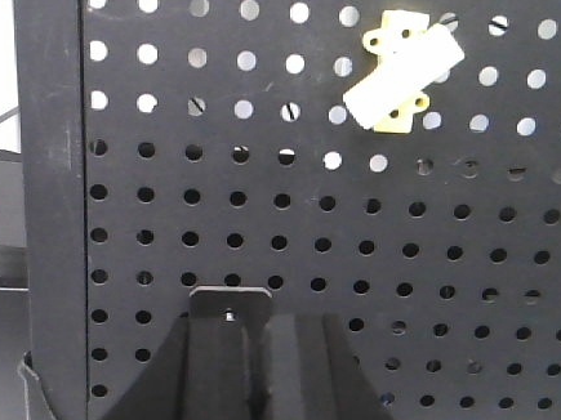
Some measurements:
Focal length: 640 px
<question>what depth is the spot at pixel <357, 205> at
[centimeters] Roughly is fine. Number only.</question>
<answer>22</answer>
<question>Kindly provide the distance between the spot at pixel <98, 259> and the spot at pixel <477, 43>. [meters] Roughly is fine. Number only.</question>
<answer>0.15</answer>
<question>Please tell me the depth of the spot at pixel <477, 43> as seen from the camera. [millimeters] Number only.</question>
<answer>206</answer>
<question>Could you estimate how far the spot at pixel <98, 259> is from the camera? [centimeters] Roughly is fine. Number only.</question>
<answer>22</answer>
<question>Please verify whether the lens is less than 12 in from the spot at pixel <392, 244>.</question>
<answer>yes</answer>
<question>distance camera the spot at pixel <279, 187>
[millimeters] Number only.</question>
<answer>218</answer>
